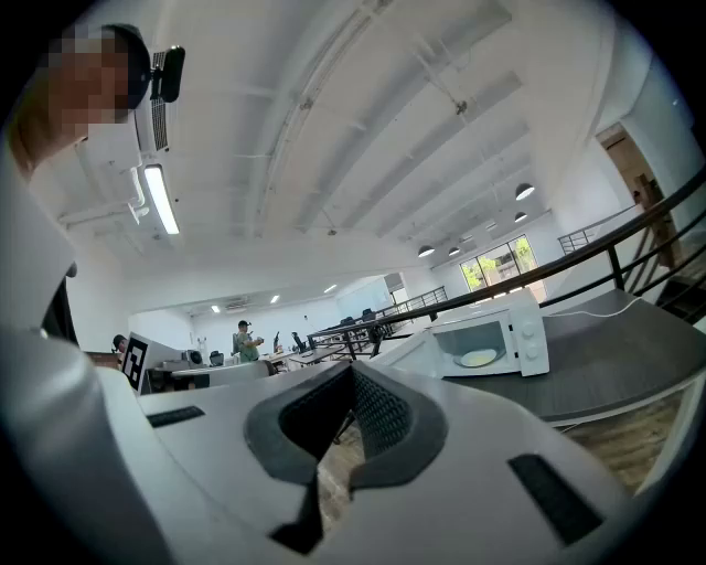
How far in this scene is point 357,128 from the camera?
207.0 centimetres

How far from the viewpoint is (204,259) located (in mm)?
2914

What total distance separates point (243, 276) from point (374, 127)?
3.788 m

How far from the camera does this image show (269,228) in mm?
3720

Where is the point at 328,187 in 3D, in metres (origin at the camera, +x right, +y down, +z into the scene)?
(-0.506, -1.941, 3.153)

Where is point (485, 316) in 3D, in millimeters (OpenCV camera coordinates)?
(476, 125, 498)

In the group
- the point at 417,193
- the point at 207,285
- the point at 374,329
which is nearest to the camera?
the point at 374,329

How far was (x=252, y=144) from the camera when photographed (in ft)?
5.464

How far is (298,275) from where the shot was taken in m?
3.901

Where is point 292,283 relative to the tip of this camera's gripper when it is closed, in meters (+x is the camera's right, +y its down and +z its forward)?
(-1.402, -0.009, 3.688)

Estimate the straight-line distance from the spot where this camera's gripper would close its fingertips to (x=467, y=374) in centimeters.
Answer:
74.3

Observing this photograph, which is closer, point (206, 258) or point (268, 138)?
point (268, 138)

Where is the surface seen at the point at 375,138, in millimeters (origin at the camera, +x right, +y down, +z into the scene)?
(358, -2241, 2137)

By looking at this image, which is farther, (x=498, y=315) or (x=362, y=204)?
(x=362, y=204)

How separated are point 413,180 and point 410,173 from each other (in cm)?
26.2

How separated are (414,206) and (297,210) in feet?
10.686

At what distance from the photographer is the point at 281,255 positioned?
3809mm

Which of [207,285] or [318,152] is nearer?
[318,152]

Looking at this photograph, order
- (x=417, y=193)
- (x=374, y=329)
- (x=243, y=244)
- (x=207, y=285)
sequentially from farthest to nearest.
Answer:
(x=417, y=193) > (x=243, y=244) > (x=207, y=285) > (x=374, y=329)

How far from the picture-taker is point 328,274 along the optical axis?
425.9 centimetres

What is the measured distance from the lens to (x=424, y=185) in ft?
12.589

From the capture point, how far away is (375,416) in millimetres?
75

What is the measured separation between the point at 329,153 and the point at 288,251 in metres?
2.379

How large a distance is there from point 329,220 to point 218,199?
8.691ft

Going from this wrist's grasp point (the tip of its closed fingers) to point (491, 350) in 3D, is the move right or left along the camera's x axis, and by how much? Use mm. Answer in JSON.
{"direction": "right", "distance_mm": 607}

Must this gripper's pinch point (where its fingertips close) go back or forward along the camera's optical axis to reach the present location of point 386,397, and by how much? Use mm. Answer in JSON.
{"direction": "back", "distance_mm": 36}

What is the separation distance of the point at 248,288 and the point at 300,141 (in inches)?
117.79
